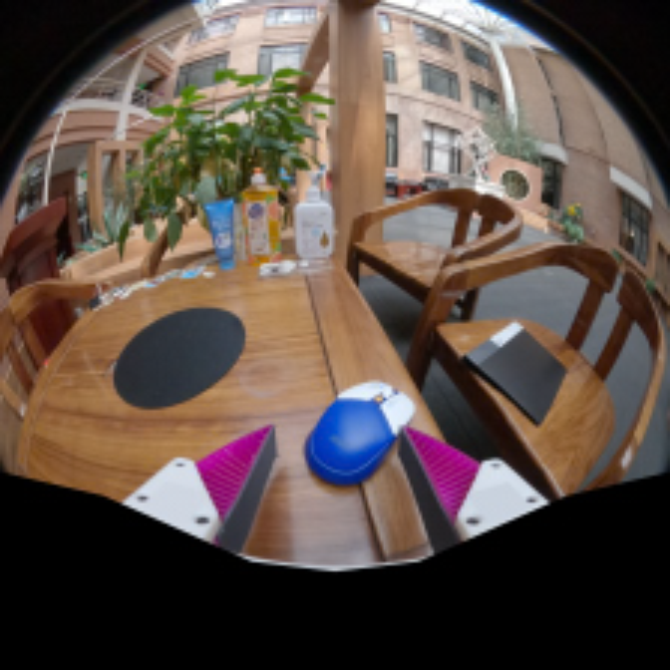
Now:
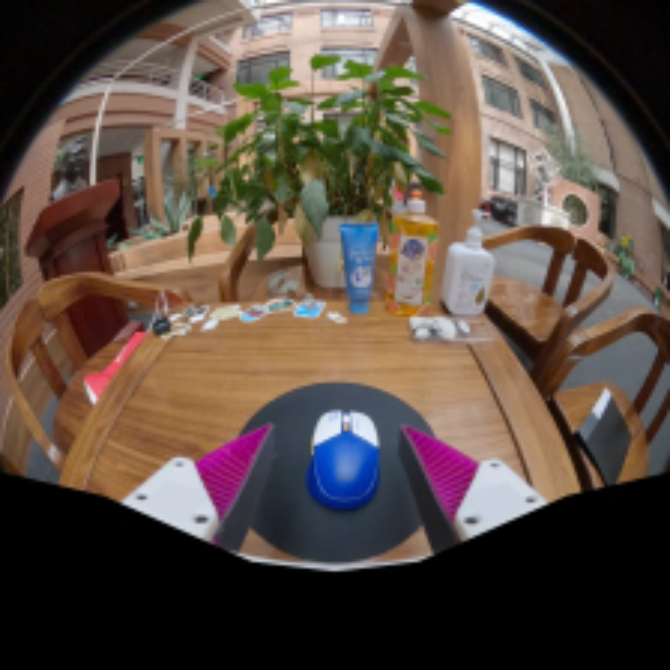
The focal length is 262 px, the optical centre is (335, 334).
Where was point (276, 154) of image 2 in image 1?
[185, 158]
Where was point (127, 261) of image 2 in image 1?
[73, 274]
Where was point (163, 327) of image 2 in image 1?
[95, 303]
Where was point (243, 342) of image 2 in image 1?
[142, 299]
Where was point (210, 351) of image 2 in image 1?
[122, 309]
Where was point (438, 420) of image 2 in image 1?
[253, 321]
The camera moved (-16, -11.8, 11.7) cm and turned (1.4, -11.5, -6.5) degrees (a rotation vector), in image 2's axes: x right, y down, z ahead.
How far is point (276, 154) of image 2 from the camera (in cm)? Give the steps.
In image 1: (185, 158)
Lens distortion: too large to triangulate
Estimated depth ≈ 65.8 cm
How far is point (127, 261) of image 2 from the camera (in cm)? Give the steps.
In image 1: (73, 274)
Lens distortion: too large to triangulate
Estimated depth ≈ 183.2 cm
